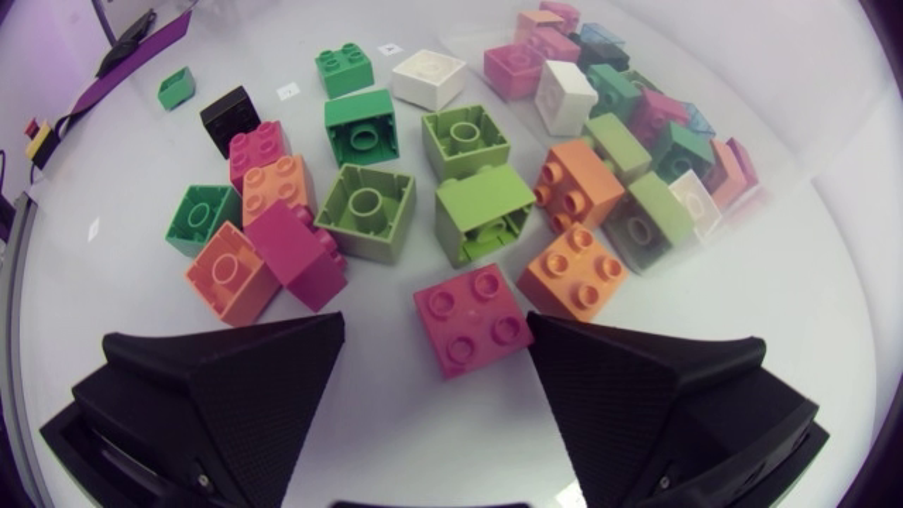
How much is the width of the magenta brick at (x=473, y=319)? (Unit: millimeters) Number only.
32

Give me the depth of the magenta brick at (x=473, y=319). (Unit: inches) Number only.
4.0

